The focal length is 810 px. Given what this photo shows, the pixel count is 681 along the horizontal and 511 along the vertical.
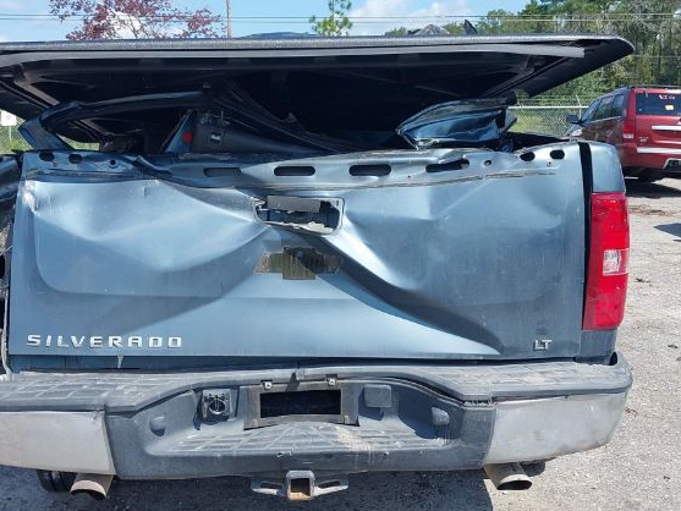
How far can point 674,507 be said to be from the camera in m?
3.73

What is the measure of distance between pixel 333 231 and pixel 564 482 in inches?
77.5

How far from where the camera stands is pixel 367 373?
286cm

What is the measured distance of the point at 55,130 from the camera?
359 centimetres

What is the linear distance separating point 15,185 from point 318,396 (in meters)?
1.46

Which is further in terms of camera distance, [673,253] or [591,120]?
[591,120]

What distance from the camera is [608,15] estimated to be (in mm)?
58157

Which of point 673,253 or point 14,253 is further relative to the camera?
point 673,253

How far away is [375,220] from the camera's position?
2918mm

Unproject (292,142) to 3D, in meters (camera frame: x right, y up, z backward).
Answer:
(-0.20, 0.48, -3.42)

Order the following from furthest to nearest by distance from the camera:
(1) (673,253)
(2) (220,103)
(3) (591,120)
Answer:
1. (3) (591,120)
2. (1) (673,253)
3. (2) (220,103)

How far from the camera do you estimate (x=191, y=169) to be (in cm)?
299

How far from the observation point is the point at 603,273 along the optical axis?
3041 mm

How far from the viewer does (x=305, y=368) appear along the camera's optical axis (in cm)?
289

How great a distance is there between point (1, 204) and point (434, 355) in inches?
70.9

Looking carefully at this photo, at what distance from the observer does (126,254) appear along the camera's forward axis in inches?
113

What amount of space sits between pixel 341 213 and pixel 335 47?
2.00 feet

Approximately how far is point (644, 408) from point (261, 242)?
3045mm

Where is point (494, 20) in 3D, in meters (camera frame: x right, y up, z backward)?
(11.70, 17.90, -60.90)

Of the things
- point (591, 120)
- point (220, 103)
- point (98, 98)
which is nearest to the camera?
point (220, 103)

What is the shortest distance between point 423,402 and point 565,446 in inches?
20.7

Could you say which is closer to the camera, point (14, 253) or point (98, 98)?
point (14, 253)

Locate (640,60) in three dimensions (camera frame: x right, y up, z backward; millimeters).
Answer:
(21406, 13964, -57701)
